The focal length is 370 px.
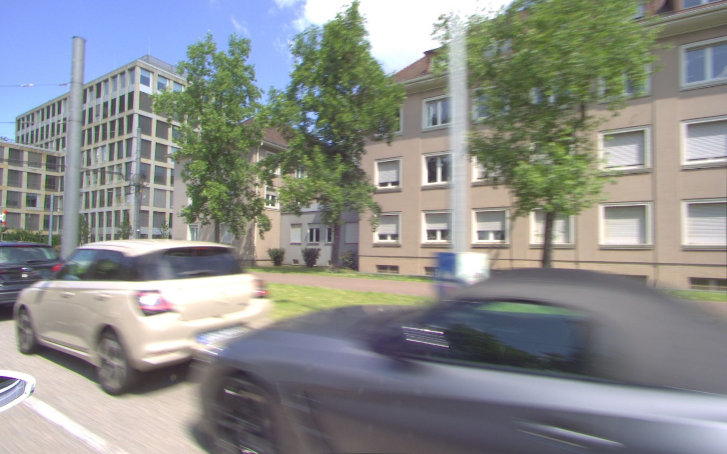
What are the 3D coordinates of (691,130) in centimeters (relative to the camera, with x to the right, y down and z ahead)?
(1536, -467, 1744)

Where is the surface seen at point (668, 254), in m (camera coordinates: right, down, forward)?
(14.32, 0.94, 17.51)

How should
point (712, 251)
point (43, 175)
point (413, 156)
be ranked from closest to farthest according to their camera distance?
point (712, 251), point (413, 156), point (43, 175)

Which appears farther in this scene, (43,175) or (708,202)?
(43,175)

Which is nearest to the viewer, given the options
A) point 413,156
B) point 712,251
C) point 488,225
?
point 712,251

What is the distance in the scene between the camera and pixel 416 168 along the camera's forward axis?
2448 cm

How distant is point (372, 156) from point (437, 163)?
530 cm

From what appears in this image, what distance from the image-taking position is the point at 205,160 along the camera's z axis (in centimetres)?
2420

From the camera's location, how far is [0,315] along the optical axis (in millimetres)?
7427

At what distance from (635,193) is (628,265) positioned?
11.2 ft

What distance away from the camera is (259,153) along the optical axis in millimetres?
30902

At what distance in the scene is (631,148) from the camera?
18.6 metres

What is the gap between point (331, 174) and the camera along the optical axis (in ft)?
61.0

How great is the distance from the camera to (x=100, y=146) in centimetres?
6570

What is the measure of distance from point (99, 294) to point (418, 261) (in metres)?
21.3

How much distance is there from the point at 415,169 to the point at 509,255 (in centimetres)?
790

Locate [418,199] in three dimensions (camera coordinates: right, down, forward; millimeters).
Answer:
(3561, -2166, 24323)

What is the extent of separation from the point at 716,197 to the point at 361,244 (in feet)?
62.1

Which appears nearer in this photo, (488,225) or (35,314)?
(35,314)

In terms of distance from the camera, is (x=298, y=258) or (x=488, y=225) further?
(x=298, y=258)

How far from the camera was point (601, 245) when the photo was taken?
18914 millimetres

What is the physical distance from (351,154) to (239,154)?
35.7 feet

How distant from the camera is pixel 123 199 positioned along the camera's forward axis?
60.7 meters
